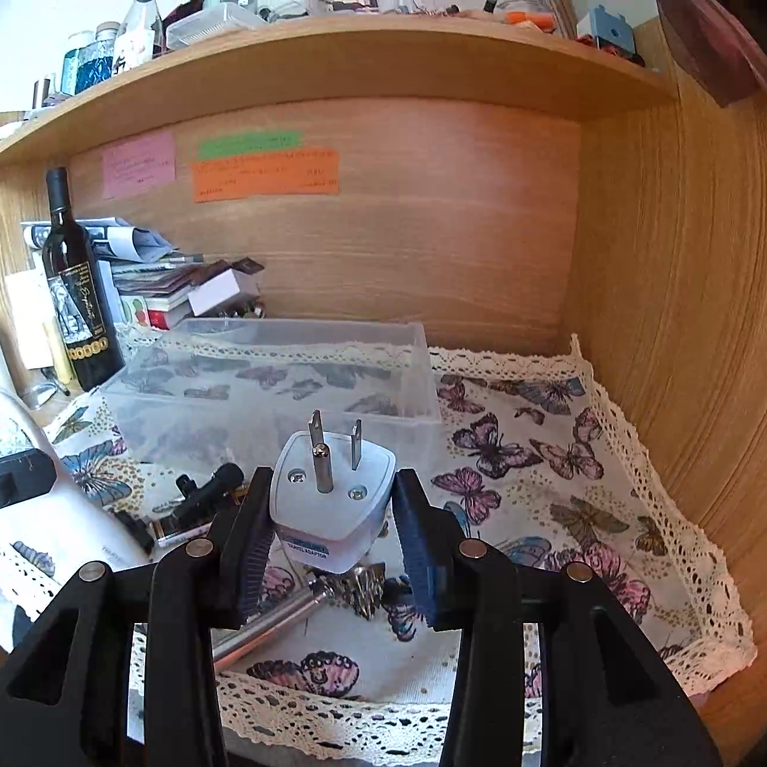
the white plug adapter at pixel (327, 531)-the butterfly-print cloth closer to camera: The white plug adapter
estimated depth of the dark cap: 0.285 metres
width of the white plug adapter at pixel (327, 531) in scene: 0.034 metres
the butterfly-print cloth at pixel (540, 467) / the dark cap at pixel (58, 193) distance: 0.572 metres
